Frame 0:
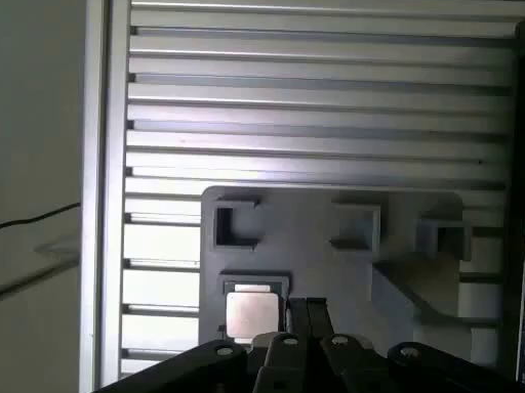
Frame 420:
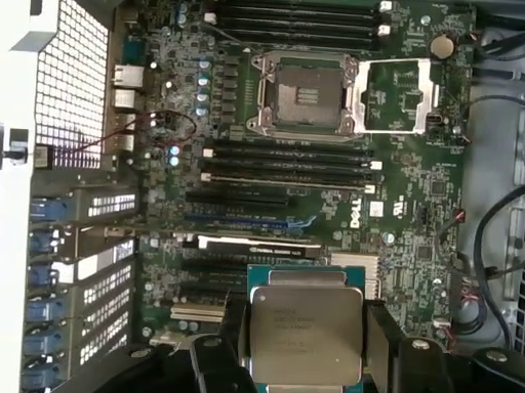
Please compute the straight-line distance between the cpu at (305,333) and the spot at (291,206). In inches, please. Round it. approximately 8 inches
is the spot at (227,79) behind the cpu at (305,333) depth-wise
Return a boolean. true
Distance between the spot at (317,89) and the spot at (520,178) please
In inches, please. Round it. approximately 8 inches
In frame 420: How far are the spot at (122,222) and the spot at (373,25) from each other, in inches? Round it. approximately 11 inches
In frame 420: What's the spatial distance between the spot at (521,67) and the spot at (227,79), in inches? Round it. approximately 11 inches
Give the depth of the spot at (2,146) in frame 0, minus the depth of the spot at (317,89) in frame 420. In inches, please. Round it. 34 inches
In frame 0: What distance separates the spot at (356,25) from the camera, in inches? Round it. approximately 13 inches
